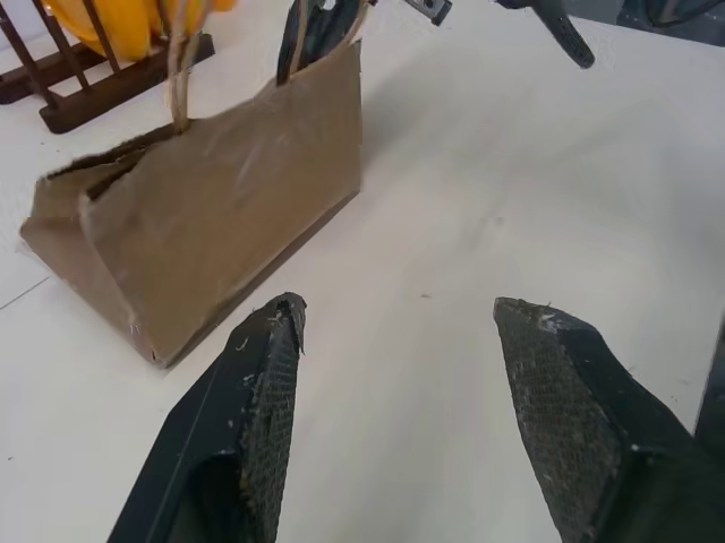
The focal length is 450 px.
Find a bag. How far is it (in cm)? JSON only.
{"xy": [164, 226], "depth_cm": 22.0}
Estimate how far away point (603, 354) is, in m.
0.072
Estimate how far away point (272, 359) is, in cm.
7.5
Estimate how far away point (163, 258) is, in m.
0.228
